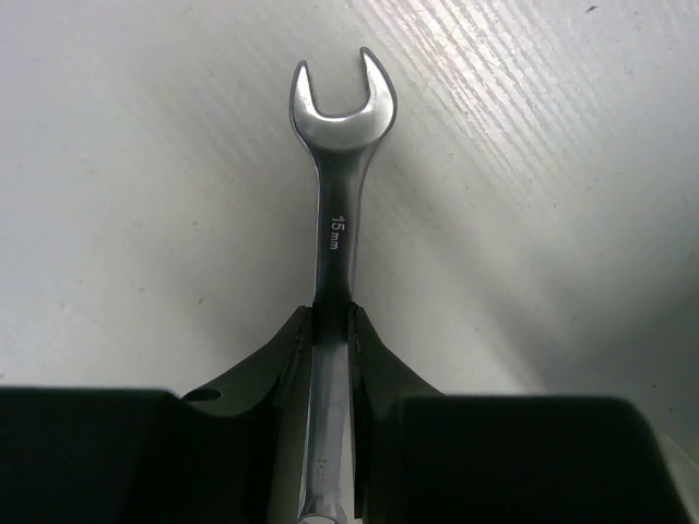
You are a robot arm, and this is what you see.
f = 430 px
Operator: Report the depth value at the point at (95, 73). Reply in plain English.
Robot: The point at (95, 73) lies at roughly 0.135 m from the camera.
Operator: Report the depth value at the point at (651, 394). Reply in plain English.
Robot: The point at (651, 394) lies at roughly 0.162 m from the camera.
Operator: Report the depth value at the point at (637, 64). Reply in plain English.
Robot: The point at (637, 64) lies at roughly 0.123 m from the camera.
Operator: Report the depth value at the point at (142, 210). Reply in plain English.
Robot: The point at (142, 210) lies at roughly 0.150 m from the camera.
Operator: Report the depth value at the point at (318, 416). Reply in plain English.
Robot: The point at (318, 416) lies at roughly 0.157 m from the camera.
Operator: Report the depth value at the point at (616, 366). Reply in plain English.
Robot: The point at (616, 366) lies at roughly 0.158 m from the camera.
